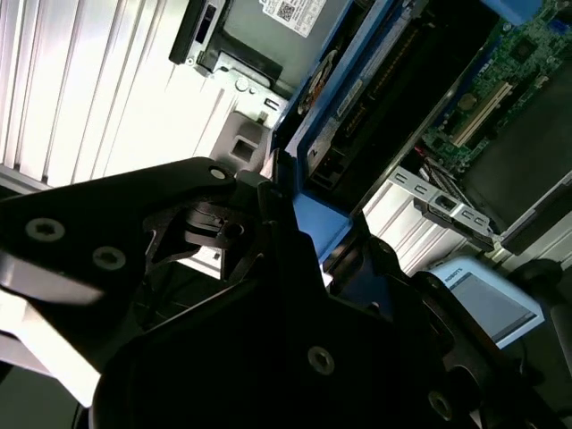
which farther the spot at (174, 35) vs the spot at (349, 188) ... spot at (174, 35)
estimated depth of the spot at (164, 172) (centimeters) ... 10
the spot at (473, 243) camera distance (centimeters) ... 36
the spot at (500, 307) depth (from camera) (centimeters) ... 57
more remote of the spot at (240, 86) and the spot at (170, 185) ... spot at (240, 86)
the spot at (164, 172) ↔ the spot at (349, 188) distance (centimeters) ... 7
